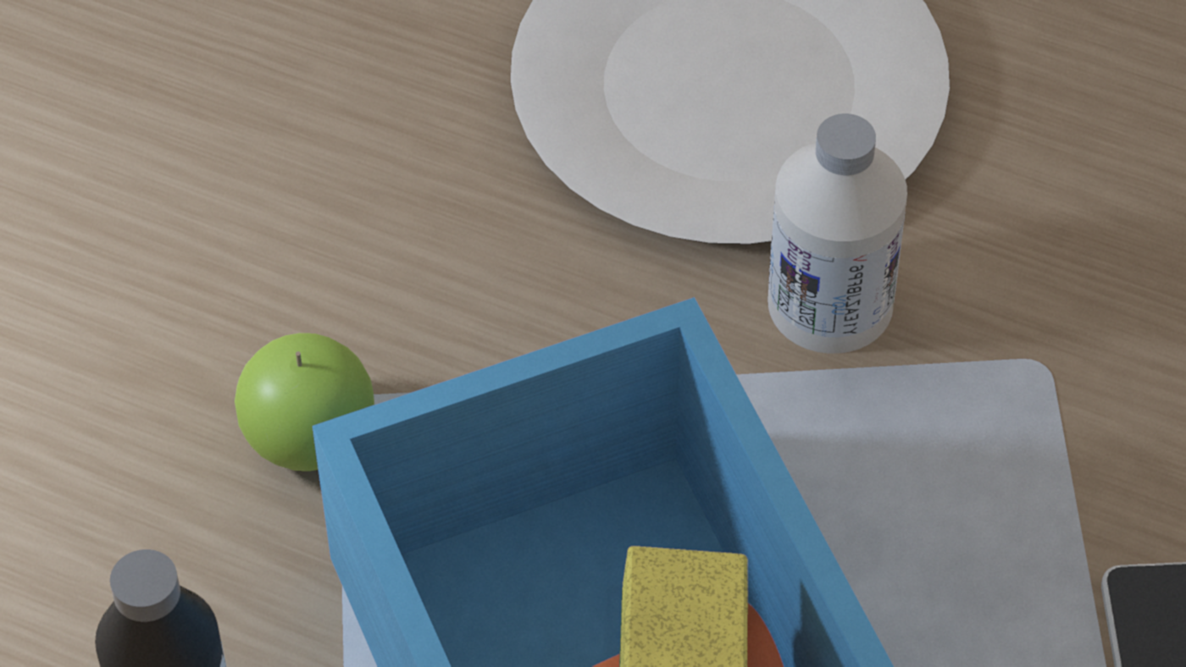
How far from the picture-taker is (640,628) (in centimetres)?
145.0

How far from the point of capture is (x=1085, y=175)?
5.775 ft

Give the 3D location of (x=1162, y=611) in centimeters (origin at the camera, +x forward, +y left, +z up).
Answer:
(158.5, -28.6, -14.0)

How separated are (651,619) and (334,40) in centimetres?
50.7

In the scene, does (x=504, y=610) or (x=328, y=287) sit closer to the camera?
(x=504, y=610)

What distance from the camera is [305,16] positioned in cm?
183.2

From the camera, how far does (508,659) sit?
157.6cm

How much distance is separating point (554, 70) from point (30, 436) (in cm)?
36.5

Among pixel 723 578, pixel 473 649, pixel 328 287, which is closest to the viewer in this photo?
pixel 723 578

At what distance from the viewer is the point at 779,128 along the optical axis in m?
1.776

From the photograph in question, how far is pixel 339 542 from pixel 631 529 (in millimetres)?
156

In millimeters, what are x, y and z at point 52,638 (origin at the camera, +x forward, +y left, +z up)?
(1588, 271, -154)

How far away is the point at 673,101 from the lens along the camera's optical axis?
5.867ft

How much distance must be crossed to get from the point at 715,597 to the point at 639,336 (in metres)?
0.150

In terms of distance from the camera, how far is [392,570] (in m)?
1.469

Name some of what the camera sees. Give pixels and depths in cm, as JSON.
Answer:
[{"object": "plate", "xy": [717, 99], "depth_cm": 178.9}]

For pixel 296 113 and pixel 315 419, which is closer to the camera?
pixel 315 419

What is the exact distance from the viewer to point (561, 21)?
1.812m
